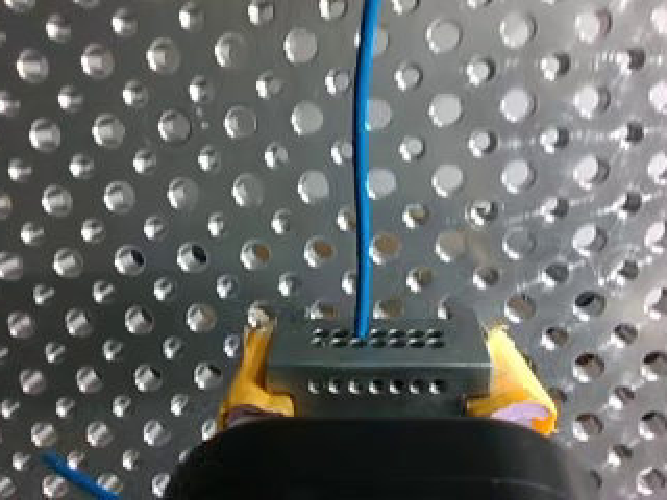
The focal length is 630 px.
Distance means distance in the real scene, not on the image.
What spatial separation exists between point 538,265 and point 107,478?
162 mm

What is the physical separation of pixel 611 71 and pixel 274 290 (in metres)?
0.116

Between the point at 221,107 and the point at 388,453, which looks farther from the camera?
the point at 221,107

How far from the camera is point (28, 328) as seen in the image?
0.696 ft

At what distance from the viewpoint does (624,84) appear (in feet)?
0.560

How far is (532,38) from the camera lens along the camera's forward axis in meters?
0.171

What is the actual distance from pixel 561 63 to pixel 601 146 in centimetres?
2.6

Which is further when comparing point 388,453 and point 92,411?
point 92,411

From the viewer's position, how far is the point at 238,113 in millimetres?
187

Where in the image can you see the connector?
(378, 355)

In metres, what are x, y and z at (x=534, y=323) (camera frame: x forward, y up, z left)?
(0.188, -0.023, -0.061)

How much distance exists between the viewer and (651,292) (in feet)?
0.597

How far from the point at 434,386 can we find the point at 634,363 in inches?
3.97

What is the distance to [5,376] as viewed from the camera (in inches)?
8.50

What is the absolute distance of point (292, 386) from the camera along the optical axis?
0.122 m

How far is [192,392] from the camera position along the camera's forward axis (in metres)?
0.208

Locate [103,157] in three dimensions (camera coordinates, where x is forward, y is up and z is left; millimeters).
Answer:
(195, 28, 69)
